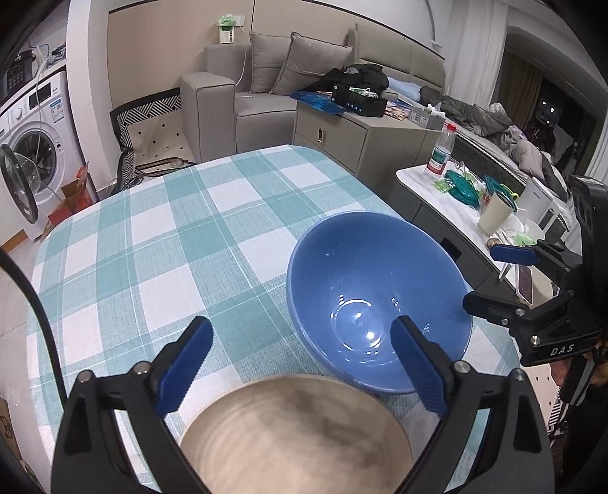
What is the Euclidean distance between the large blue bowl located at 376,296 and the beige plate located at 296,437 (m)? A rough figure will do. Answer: 0.17 meters.
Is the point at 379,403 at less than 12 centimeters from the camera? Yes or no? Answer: No.
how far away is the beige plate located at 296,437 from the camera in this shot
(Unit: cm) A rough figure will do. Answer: 16 centimeters.
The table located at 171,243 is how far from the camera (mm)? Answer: 296 millimeters.
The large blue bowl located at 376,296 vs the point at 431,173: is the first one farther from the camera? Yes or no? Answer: No.
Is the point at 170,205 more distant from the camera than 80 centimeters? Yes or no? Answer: No.
